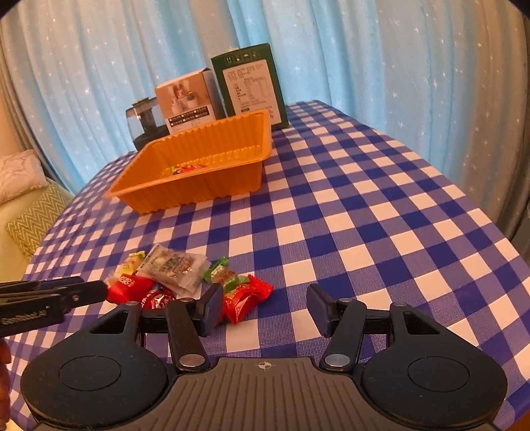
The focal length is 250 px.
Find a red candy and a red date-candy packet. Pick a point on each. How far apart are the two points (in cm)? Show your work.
Red candy: at (157, 298), depth ≈ 22.3 cm
Red date-candy packet: at (247, 295), depth ≈ 20.3 cm
Difference in the image plane ≈ 9.2 cm
Depth difference = 22.3 - 20.3 = 2.0 cm
Straight-line distance = sqrt(difference in the image plane^2 + depth difference^2) = sqrt(9.2^2 + 2.0^2) = 9.4 cm
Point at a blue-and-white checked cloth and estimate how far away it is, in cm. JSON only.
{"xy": [348, 211], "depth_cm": 27.7}
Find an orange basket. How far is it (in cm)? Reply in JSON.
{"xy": [232, 147], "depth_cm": 47.9}
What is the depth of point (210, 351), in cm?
18.5
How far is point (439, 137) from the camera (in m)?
0.73
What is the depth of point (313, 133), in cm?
47.0
